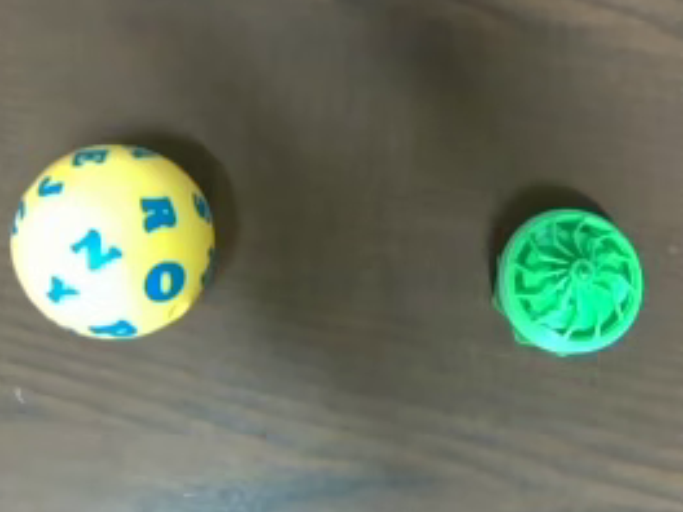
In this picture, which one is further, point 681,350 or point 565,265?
point 681,350

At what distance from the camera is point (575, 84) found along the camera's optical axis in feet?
1.112

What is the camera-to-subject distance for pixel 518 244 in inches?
11.83

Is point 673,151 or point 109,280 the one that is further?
point 673,151

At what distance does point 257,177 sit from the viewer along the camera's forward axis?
32.8 centimetres

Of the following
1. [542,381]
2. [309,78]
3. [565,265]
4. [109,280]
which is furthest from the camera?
[309,78]

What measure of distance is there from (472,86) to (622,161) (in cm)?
6.7

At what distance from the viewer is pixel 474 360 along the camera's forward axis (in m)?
0.316

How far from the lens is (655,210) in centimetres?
32.9

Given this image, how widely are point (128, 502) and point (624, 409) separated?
7.29 inches

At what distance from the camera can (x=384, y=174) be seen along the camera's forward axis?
32.9 centimetres

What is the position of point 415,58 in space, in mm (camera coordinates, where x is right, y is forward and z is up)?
(30, 339, 80)

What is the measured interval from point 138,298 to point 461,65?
0.163m

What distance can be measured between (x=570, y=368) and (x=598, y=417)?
0.021m

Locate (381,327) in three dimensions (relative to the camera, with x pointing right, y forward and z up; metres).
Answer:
(0.015, 0.317, -0.027)

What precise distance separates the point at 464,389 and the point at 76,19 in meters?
0.212

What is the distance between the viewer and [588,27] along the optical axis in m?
0.344

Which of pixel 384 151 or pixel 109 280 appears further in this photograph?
pixel 384 151

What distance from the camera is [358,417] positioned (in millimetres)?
311

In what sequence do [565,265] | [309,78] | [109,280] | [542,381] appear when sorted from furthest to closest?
[309,78] > [542,381] > [565,265] > [109,280]

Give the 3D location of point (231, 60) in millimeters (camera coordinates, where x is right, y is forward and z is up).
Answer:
(-44, 337, 78)

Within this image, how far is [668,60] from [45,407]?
0.919ft

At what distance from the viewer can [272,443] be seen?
308 millimetres
